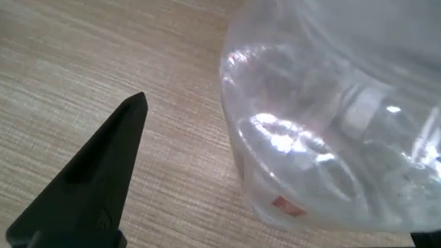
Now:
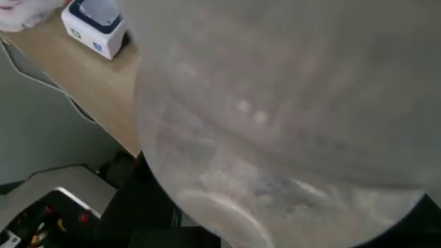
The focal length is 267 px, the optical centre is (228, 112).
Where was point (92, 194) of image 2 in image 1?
out of view
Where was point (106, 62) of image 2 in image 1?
out of view
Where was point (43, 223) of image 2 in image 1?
out of view
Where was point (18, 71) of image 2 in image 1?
out of view
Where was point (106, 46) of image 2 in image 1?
out of view
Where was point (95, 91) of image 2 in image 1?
out of view
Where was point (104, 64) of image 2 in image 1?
out of view
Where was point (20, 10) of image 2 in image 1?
out of view
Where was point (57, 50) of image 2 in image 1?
out of view
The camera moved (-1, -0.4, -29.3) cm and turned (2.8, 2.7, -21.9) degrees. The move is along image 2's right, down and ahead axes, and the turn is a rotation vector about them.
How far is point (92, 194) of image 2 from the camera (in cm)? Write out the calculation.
Same point in image 1: out of view, so can't triangulate
Depth: about 91.4 cm
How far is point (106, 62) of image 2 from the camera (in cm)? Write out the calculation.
Same point in image 1: out of view, so can't triangulate
Depth: about 47.3 cm
